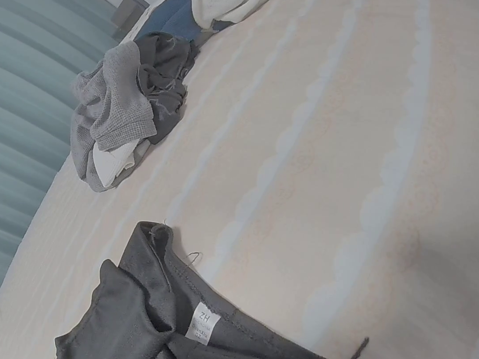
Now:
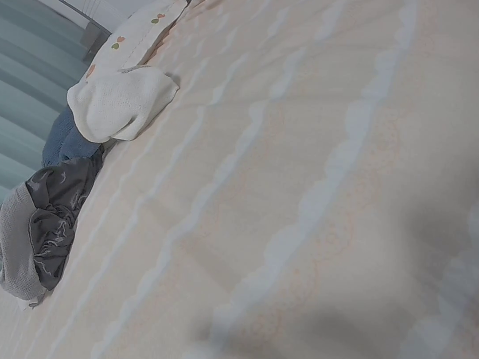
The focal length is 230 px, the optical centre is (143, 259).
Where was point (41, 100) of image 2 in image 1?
[70, 69]
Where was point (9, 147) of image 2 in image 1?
[36, 115]
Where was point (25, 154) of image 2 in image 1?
[51, 123]
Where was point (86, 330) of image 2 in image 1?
[278, 94]
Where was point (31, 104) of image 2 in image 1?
[60, 73]
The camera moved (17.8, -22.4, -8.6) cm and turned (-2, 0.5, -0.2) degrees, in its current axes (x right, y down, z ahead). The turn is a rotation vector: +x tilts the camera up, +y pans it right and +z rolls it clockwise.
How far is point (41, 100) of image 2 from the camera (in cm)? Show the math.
Match in image 1: (70, 69)
Lens distortion: too large to triangulate
Estimated depth: about 116.3 cm
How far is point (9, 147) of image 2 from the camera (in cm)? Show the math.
Match in image 1: (36, 115)
Lens distortion: too large to triangulate
Estimated depth: about 125.0 cm
